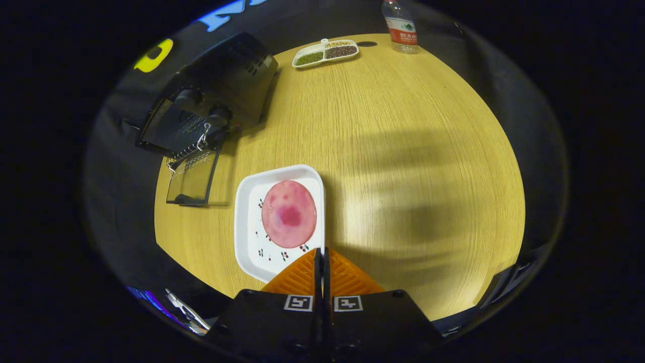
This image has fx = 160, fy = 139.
Input: What's the distance to the round wooden table @ (403, 151) from the camera position?
[1] 6 in
[2] 3 in
[3] 1 in
Output: 1
Input: How far back from the lens is the black toaster oven @ (229, 80)? Roughly is fine.
Output: 6 in
Input: distance between the white square plate @ (243, 222) and the black toaster oven @ (229, 80)?
[1] 10 in
[2] 17 in
[3] 29 in
[4] 6 in
Output: 1
Input: How far back from the lens is the white square plate @ (243, 222)?
[1] 16 in
[2] 4 in
[3] 8 in
Output: 3
